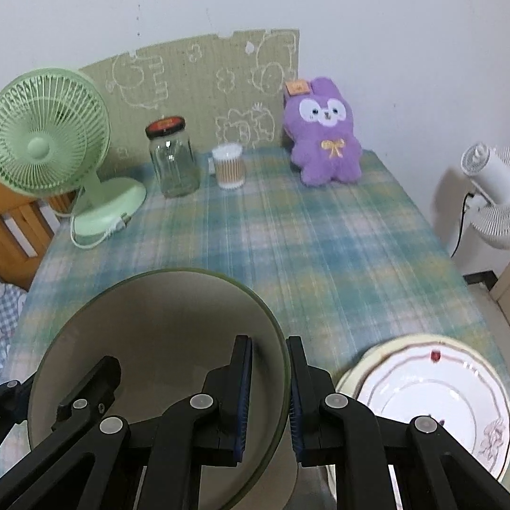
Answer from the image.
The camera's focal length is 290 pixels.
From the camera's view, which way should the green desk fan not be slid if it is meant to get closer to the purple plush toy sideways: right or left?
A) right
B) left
B
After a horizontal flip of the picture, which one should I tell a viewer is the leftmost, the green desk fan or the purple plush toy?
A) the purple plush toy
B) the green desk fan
A
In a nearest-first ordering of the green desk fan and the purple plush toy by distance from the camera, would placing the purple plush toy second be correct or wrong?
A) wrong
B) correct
B
